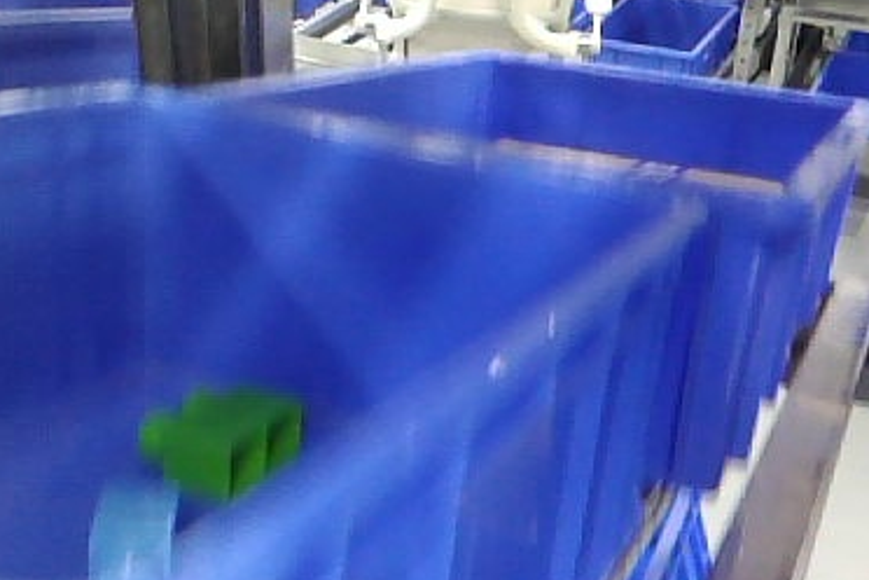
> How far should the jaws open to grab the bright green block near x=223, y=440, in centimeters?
7.7
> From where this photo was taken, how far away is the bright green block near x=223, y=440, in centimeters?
53.8
